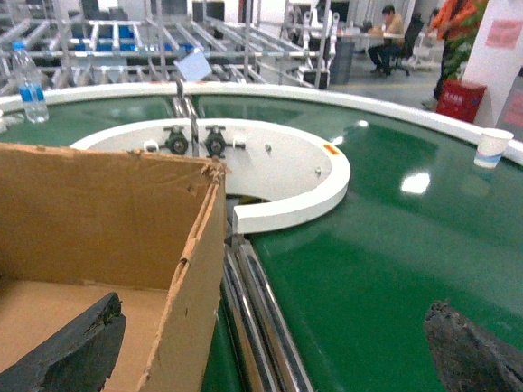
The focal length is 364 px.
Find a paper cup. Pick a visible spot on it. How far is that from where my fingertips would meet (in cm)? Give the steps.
Where the fingertips would meet: pixel (271, 307), depth ≈ 10.1 cm
Paper cup: pixel (489, 147), depth ≈ 91.6 cm
Forward = object depth − fingertip depth = 91.6 − 10.1 = 81.5 cm
Right of the fingertips ≈ 62.6 cm
Down from the fingertips ≈ -21.9 cm
Distance = √(forward² + right² + down²) = √(81.5² + 62.6² + (-21.9)²) = 105.1 cm
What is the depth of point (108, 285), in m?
0.48
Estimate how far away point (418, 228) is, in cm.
67.0
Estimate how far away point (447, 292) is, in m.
0.53
